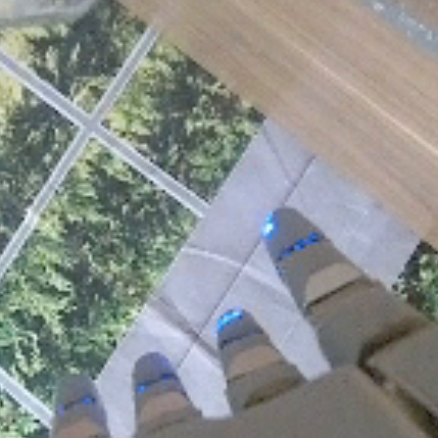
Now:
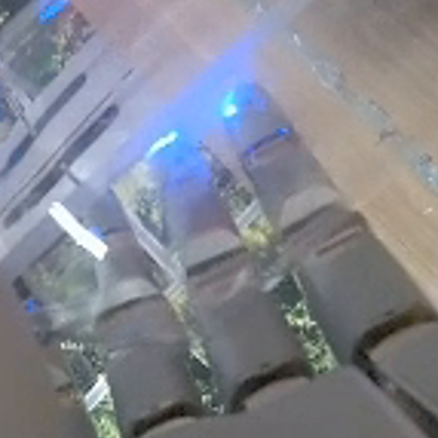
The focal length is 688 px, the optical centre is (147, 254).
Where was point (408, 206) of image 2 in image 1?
out of view
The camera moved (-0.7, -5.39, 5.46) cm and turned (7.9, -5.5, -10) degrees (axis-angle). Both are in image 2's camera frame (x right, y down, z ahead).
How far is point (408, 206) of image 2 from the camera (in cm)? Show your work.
Same point in image 1: out of view, so can't triangulate
Depth by eye: about 28.9 cm
